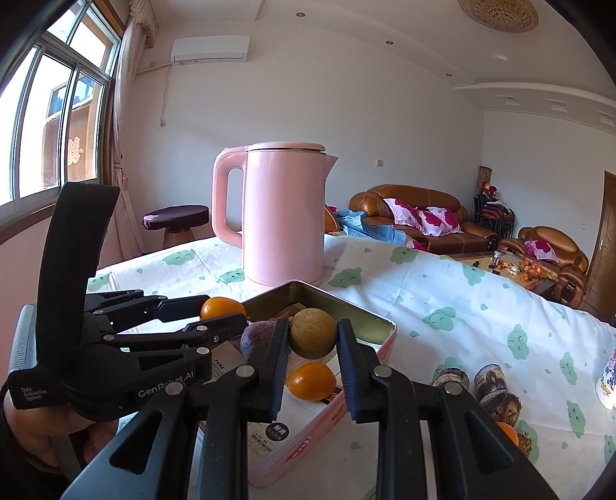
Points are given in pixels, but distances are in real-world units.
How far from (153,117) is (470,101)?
15.998ft

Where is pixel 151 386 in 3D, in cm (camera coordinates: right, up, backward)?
(-7.1, -5.4, -7.7)

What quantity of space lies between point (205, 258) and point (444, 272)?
0.440 m

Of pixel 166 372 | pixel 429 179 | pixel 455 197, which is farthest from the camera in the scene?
pixel 455 197

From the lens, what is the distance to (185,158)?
1.940 metres

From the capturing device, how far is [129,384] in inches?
2.65

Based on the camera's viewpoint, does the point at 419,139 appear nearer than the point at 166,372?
No

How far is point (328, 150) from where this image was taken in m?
2.436

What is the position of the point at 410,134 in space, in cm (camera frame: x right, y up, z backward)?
(137.3, 179.5, -268.9)

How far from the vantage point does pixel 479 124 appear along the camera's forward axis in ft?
9.859

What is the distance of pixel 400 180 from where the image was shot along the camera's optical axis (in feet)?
9.460

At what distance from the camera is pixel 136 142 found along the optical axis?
1.648 metres

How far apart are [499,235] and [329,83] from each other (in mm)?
3292

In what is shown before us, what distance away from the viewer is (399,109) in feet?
8.177

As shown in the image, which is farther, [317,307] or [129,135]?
[129,135]

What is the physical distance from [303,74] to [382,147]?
1341 millimetres

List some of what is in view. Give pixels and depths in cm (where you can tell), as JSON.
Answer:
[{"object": "small orange", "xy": [311, 382], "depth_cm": 18.0}, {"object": "large orange", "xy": [221, 308], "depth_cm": 17.7}, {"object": "round brownish-green fruit", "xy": [313, 337], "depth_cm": 10.8}, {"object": "purple fruit", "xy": [257, 339]}, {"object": "box", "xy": [370, 327], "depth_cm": 25.3}]

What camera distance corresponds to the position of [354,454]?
0.139 m
